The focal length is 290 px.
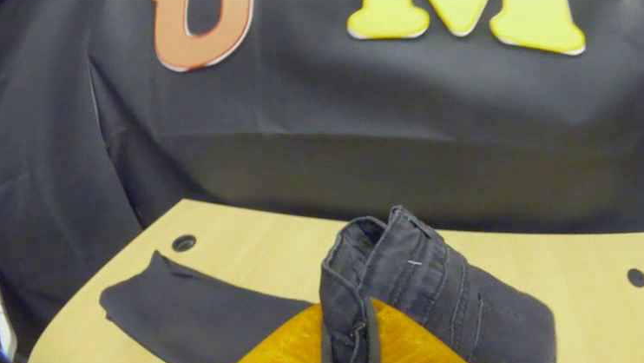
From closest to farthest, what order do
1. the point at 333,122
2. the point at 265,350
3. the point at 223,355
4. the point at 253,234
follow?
the point at 265,350, the point at 223,355, the point at 333,122, the point at 253,234

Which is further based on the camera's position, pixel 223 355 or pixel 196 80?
pixel 196 80

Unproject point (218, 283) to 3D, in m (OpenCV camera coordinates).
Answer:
(-0.157, 0.169, 0.369)

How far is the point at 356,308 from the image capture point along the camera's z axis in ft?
0.40

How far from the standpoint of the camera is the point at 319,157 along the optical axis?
0.47 m

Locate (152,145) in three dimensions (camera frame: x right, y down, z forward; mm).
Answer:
(-395, -96, 558)

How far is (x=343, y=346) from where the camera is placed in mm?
101

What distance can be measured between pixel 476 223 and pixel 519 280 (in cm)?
15.3

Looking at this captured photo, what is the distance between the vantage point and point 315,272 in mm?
399

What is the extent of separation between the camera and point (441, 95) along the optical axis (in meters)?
0.36

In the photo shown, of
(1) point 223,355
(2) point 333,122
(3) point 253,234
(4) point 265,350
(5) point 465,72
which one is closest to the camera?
(4) point 265,350

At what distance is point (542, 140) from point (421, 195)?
0.756 feet

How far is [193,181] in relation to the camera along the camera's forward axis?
1.919 ft

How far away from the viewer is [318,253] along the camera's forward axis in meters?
0.44

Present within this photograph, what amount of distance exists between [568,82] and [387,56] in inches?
11.12

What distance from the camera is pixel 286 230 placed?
1.649 feet

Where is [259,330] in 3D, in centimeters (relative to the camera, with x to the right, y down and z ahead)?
(-8.0, 20.2, 28.8)

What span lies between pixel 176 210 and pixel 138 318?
34.0 centimetres

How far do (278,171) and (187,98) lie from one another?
0.24 metres

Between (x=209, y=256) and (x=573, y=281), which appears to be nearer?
(x=573, y=281)

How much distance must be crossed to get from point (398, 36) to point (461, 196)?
0.31 metres

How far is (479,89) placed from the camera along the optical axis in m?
0.33

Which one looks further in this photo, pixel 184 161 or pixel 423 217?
pixel 184 161
